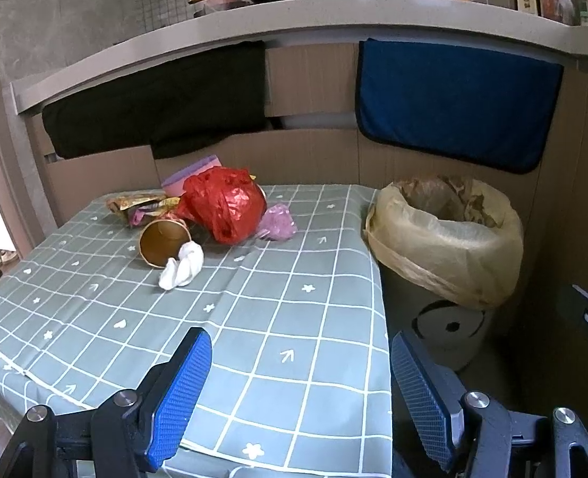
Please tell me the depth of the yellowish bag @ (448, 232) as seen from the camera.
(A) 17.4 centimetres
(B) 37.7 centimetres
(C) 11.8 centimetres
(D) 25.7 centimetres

B

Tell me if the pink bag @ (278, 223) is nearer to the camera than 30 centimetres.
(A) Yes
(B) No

B

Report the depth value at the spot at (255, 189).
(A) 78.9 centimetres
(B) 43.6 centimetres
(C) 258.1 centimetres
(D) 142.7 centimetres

B

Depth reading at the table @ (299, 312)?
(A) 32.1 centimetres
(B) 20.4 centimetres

A

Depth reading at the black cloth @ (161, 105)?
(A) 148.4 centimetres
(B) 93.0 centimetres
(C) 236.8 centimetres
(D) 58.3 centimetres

D

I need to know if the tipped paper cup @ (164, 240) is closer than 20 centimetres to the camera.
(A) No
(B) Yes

A

